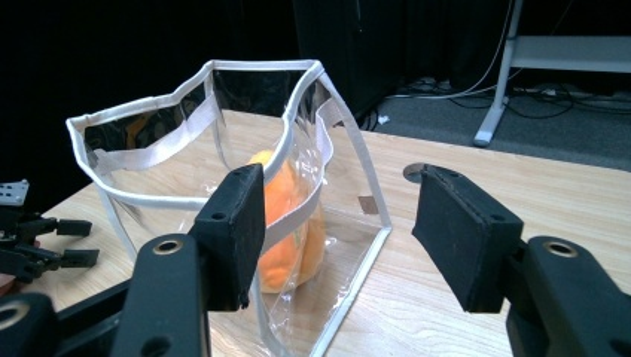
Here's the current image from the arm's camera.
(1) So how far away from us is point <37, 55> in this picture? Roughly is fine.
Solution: 0.88 m
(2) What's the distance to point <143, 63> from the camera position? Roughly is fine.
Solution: 1.13 m
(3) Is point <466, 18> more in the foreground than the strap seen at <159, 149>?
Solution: no
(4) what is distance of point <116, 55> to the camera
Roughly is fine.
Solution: 1.05 m
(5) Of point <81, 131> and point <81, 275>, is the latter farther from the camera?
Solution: yes
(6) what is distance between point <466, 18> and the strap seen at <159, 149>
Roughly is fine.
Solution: 1.85 m
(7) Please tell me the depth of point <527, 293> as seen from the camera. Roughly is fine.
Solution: 0.07 m
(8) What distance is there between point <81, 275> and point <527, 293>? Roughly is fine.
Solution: 0.51 m
